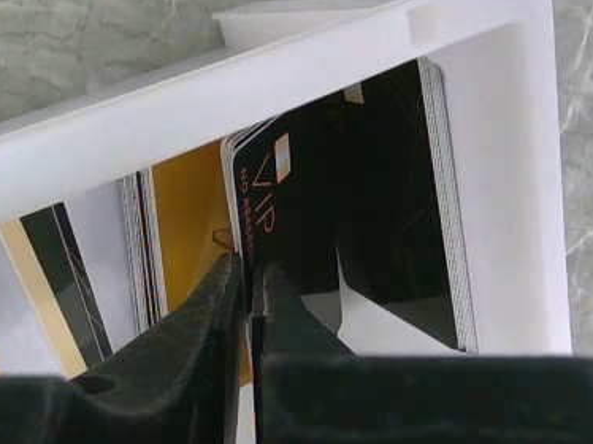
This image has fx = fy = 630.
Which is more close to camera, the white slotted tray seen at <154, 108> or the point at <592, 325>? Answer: Of the point at <592, 325> and the white slotted tray seen at <154, 108>, the one nearer the lens is the white slotted tray seen at <154, 108>.
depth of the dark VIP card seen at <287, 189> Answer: The z-distance from the camera to the dark VIP card seen at <287, 189> is 6.2 in.
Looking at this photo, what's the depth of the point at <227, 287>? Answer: The camera sees the point at <227, 287> at a depth of 4.8 in.
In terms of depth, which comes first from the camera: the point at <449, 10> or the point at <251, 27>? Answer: Of the point at <449, 10> and the point at <251, 27>, nearest the camera position is the point at <449, 10>.
